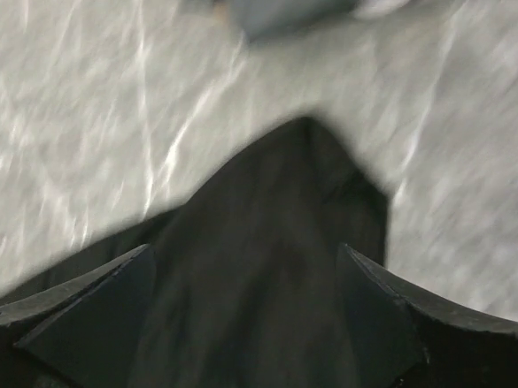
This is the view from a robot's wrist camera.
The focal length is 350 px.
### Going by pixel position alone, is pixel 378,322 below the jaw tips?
yes

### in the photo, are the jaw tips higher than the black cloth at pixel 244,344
yes

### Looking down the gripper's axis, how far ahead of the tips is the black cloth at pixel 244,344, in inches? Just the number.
1.2

